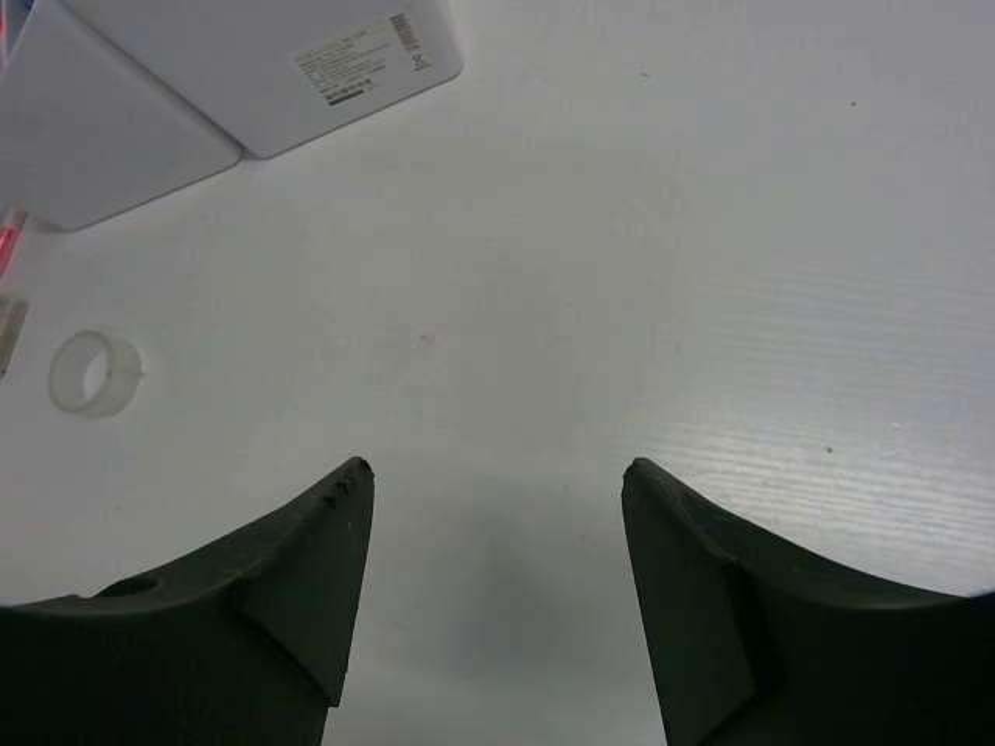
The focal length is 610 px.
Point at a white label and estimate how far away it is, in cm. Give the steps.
Location: (350, 66)
Endpoints: (309, 82), (417, 37)
Size in the image = sqrt((417 - 309)^2 + (82 - 37)^2) = 117 px
Real size ≈ 6.3 cm
Distance from the camera = focal length * real size / size in the image = 610 * 6.3 / 117 = 32.8 cm
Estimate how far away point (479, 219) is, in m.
0.33
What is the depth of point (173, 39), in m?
0.28
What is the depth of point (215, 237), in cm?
37.7
